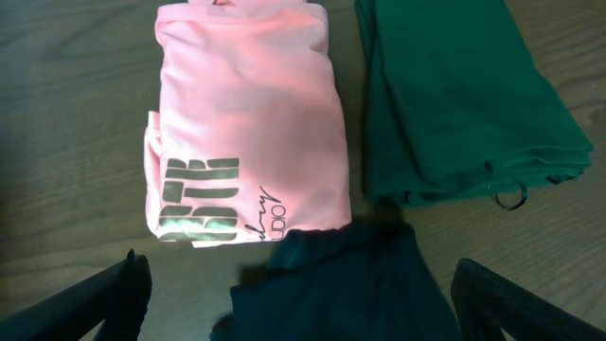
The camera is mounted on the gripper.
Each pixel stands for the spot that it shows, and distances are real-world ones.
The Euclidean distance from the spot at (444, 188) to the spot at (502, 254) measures 8.8 centimetres.
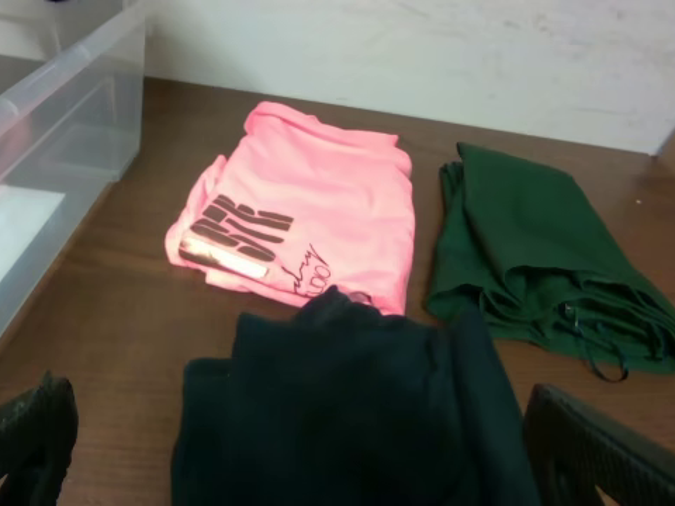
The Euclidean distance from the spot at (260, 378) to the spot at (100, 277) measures 14.2 centimetres.
